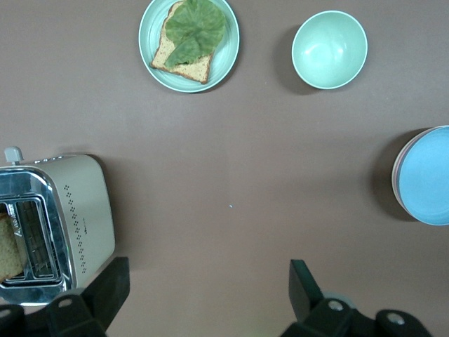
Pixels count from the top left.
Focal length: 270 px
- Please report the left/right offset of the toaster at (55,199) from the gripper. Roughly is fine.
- That's 27 cm left.
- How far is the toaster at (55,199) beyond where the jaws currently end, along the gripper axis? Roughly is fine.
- Estimated 28 cm.
